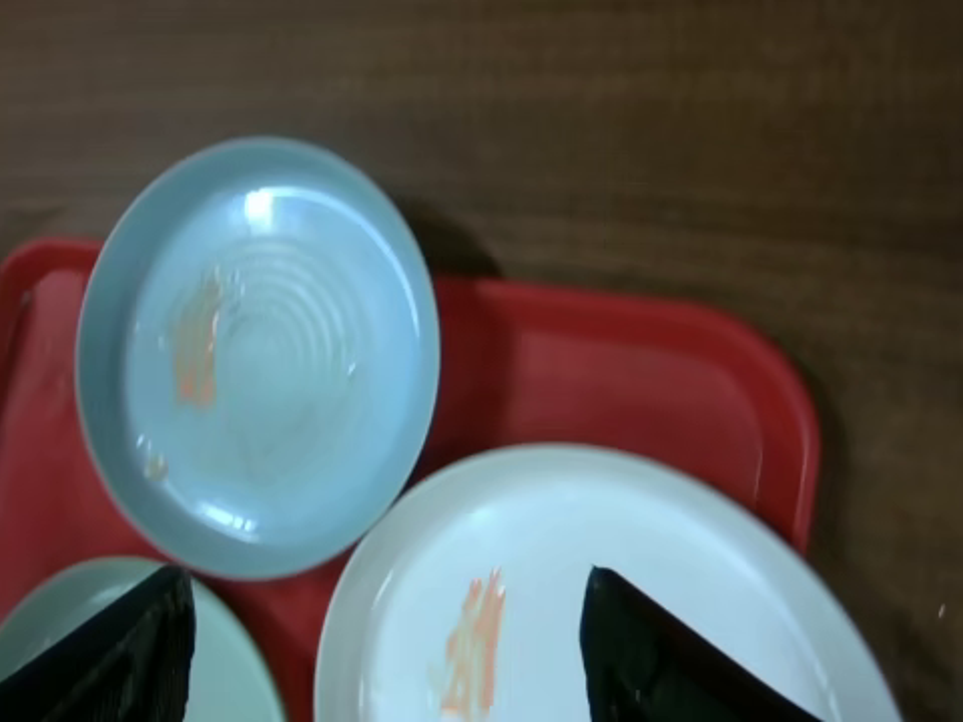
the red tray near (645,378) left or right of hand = right
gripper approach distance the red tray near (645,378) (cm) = 14.5
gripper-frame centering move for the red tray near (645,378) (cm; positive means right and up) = 9.4, -3.5
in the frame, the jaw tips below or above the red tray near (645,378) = below
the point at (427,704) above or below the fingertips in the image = below
